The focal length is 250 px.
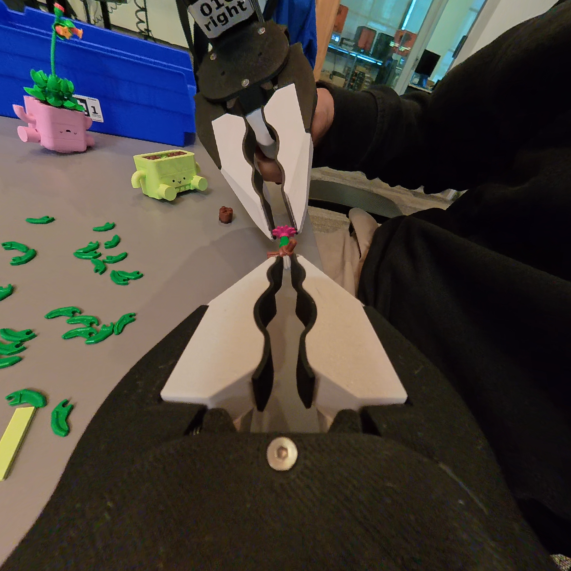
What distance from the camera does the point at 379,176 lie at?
32.6cm

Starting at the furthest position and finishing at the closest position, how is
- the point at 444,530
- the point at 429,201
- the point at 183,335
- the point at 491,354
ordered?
1. the point at 429,201
2. the point at 491,354
3. the point at 183,335
4. the point at 444,530

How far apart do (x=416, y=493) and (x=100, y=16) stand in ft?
17.987

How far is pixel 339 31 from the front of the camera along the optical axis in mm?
4394

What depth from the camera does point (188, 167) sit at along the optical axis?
30.6cm

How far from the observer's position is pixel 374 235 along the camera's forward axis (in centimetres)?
35.4

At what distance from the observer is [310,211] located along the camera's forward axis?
1542 millimetres

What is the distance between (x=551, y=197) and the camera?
6.84 inches

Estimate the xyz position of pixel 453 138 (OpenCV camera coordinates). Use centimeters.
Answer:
(18.0, -15.9, 26.9)

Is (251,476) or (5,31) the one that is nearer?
(251,476)

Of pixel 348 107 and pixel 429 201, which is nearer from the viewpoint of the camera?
pixel 348 107

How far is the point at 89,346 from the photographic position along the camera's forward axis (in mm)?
170

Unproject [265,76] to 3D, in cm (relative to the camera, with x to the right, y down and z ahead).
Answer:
(-1.4, -14.7, 17.5)

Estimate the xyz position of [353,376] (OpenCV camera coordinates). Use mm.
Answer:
(19, 25, 70)

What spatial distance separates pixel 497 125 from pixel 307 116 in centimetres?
20.5

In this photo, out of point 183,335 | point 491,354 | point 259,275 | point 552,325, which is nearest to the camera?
point 183,335

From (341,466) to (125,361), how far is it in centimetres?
16.8

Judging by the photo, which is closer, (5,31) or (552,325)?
(552,325)

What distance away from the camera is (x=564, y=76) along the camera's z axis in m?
0.195

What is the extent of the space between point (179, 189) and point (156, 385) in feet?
0.978

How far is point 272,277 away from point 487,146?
0.937 ft

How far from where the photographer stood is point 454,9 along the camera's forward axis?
3.596 metres

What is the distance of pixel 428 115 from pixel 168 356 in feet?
1.152
